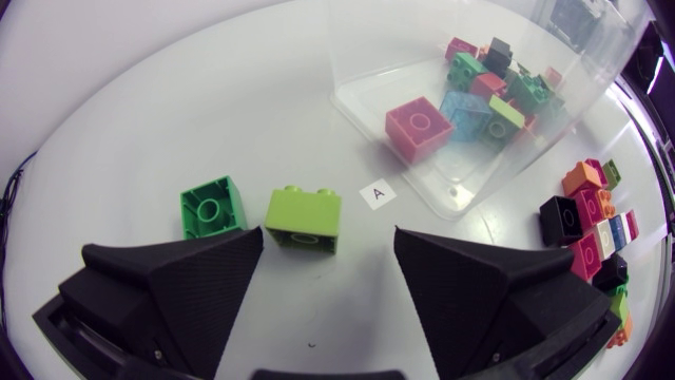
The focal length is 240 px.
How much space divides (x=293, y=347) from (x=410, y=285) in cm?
6.5

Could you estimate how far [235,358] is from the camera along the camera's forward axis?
0.290 feet

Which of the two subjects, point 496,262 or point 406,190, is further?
point 406,190

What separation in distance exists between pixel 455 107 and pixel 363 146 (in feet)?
0.224

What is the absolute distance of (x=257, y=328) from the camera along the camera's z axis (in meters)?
0.099

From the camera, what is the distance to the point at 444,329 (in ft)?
0.189

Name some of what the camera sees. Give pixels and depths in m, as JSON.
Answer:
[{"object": "lime brick", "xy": [304, 220], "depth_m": 0.099}]

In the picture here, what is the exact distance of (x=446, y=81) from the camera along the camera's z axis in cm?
20.4

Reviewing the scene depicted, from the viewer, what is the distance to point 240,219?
4.58 inches

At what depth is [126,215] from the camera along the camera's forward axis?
0.429ft

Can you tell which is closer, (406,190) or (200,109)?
(406,190)

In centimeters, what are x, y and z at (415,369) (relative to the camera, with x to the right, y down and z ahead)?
(4.4, 10.0, 8.4)

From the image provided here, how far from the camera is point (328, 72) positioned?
207 mm

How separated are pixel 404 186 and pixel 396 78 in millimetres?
113

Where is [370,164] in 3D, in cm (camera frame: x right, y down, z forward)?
(2.8, -0.5, 15.1)

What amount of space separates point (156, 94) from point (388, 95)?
24.5 centimetres

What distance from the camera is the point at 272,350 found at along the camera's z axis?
0.303 ft

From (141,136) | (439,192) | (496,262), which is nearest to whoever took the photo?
(496,262)
